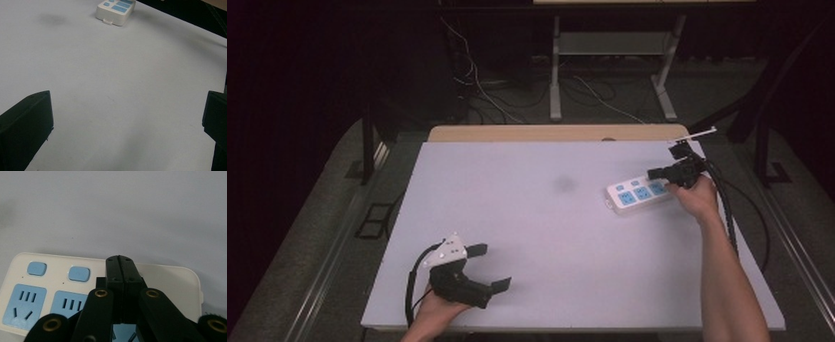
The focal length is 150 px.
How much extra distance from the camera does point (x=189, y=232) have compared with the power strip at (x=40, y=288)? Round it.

3 cm

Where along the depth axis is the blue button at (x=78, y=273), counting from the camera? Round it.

13 cm

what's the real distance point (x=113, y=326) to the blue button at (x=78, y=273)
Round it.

5 cm

